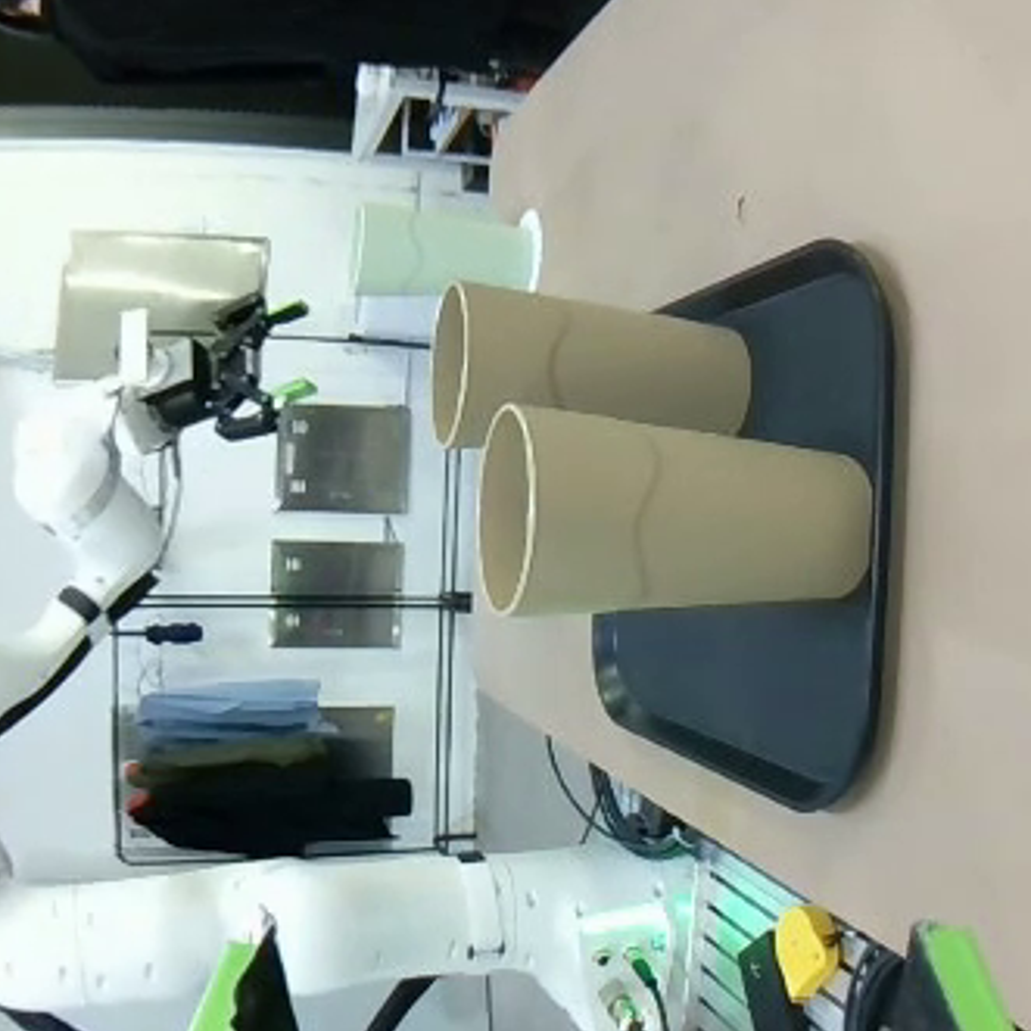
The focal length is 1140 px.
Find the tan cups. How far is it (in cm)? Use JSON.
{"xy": [658, 521], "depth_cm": 43.6}
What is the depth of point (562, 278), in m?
0.897
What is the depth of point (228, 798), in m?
4.070
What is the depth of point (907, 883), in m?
0.453
